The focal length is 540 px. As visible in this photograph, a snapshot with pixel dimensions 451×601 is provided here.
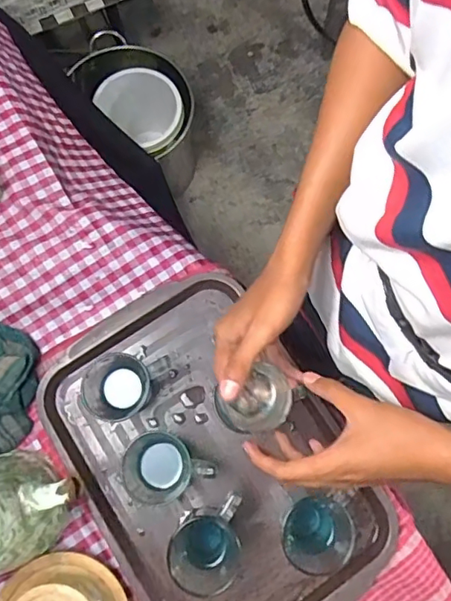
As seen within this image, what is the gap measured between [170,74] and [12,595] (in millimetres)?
1103

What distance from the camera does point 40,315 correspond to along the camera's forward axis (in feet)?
2.336

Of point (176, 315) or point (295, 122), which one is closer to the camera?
point (176, 315)

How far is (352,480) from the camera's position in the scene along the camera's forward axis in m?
0.418

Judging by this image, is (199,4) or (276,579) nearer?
(276,579)

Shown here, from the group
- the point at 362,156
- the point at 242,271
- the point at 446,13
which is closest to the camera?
the point at 446,13

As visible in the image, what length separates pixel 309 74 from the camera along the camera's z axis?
5.438 ft

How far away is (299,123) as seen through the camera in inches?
62.59

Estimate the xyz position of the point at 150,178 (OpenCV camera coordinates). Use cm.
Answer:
(-17.9, -29.4, 126.1)

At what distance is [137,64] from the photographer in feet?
4.166

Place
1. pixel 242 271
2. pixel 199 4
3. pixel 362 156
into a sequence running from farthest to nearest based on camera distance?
pixel 199 4 → pixel 242 271 → pixel 362 156

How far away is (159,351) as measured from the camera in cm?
71.1

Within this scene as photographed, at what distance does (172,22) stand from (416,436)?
1655mm

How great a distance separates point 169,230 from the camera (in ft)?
2.528

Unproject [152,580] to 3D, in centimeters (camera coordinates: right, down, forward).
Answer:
(-8.5, 32.4, 64.8)

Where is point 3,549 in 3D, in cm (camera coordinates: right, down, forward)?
(-21.0, 23.2, 52.0)

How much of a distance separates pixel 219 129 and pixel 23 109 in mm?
911

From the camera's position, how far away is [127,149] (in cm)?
121.0

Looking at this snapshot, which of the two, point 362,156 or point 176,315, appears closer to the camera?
point 362,156

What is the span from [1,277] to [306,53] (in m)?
1.353

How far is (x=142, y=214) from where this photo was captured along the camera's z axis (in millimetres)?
785

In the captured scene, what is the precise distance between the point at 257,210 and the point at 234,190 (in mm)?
87

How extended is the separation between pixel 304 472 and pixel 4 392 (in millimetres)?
409
